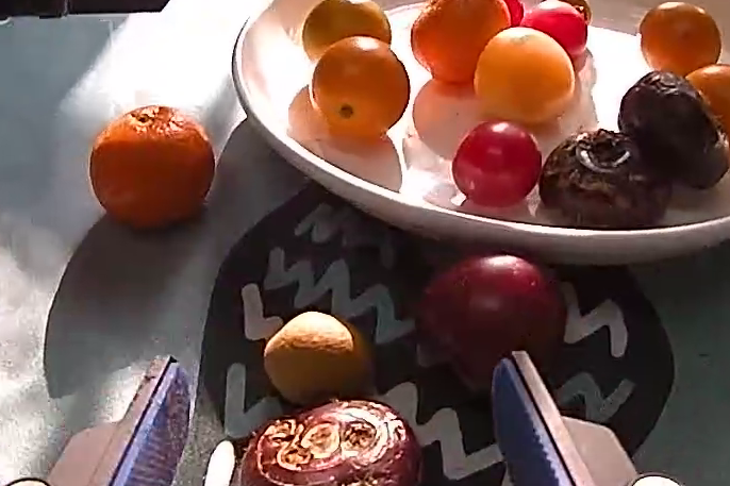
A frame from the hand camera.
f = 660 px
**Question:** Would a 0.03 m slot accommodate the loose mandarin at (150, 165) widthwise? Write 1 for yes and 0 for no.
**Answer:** 0

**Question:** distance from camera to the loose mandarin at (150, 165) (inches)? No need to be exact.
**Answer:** Roughly 8 in from the viewpoint.

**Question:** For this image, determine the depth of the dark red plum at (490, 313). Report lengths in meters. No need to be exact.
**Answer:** 0.16 m, roughly.

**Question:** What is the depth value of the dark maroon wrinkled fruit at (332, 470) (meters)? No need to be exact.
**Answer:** Estimated at 0.13 m.

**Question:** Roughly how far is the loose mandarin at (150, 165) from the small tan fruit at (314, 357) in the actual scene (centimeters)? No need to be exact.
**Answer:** Somewhere around 9 cm.

